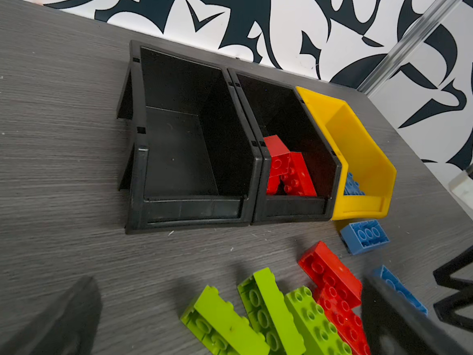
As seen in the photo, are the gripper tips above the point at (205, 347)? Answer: Yes.
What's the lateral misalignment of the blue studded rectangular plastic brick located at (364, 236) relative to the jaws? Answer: Laterally, the blue studded rectangular plastic brick located at (364, 236) lies away from the gripper tips by 18.3 cm to the right.
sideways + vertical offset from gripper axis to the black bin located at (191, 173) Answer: To center the black bin located at (191, 173) on the tool axis, the gripper moves 3.7 cm to the left and 9.0 cm down.
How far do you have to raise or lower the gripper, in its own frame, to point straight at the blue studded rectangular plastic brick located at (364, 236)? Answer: In the gripper frame, the vertical correction needed to align with the blue studded rectangular plastic brick located at (364, 236) is 17.6 cm down.
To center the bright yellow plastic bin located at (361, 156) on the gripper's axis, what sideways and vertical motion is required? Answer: In the tool frame, pointing the fingers straight at the bright yellow plastic bin located at (361, 156) calls for a shift of 21.7 cm to the right and 12.6 cm down.
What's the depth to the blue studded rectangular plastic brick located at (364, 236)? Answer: From the viewpoint of this photo, the blue studded rectangular plastic brick located at (364, 236) is 35.4 cm away.
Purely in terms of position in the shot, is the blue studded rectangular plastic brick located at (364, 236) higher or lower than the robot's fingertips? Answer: In the shot, the blue studded rectangular plastic brick located at (364, 236) appears higher than the robot's fingertips.
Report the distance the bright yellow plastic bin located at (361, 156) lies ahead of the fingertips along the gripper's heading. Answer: The bright yellow plastic bin located at (361, 156) lies ahead of the gripper tips, along the gripper axis, by 30.6 cm.
